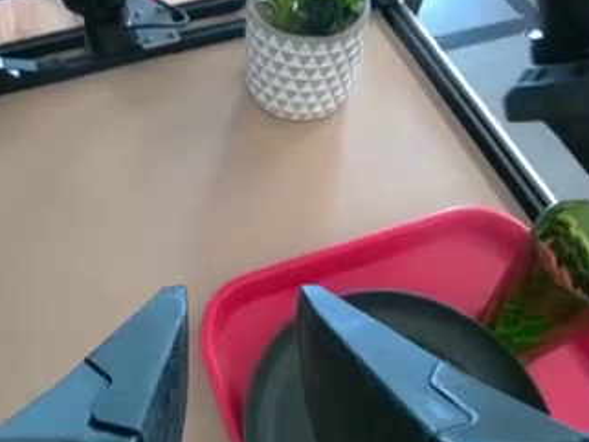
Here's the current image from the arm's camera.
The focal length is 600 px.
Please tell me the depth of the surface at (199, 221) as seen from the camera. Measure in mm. Approx. 636 millimetres.
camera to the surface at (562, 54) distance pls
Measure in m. Approx. 0.40 metres.
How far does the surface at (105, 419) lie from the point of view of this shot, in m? Approx. 0.06 metres.
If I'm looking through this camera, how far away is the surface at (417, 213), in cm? Approx. 67 centimetres.
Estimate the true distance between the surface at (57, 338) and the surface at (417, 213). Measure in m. Approx. 0.39 metres.
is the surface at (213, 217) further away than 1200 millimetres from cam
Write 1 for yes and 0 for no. 0
